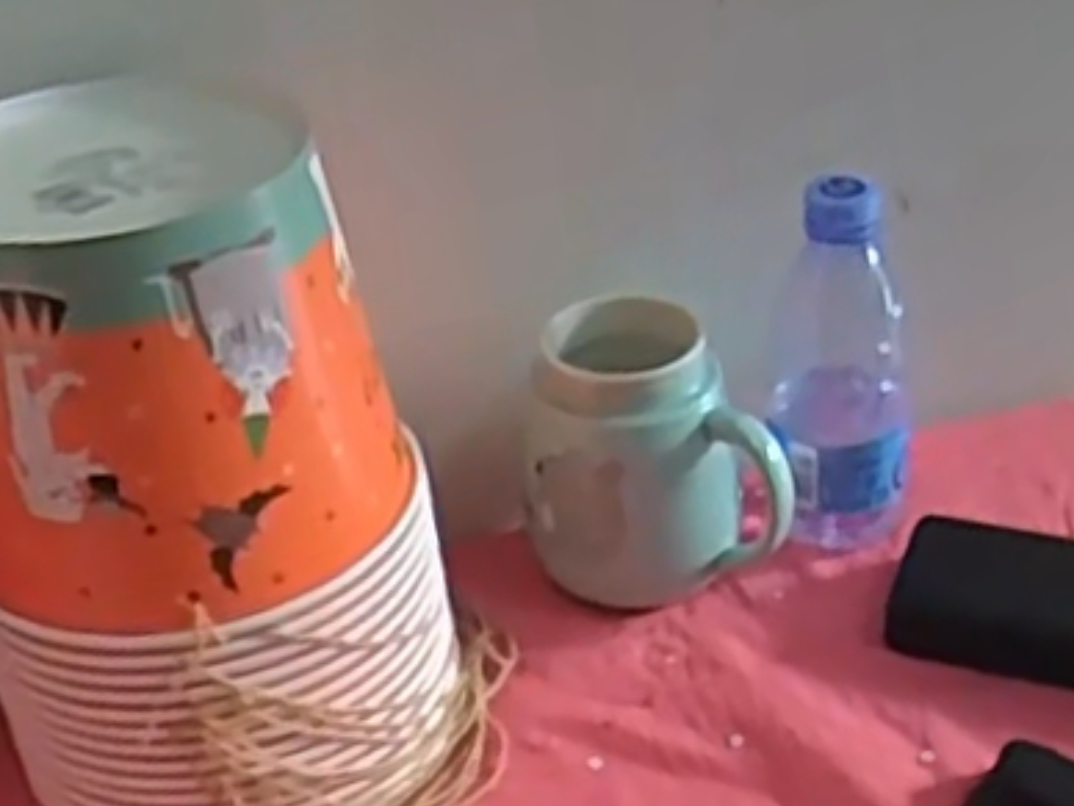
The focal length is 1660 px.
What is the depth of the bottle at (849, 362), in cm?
70.8
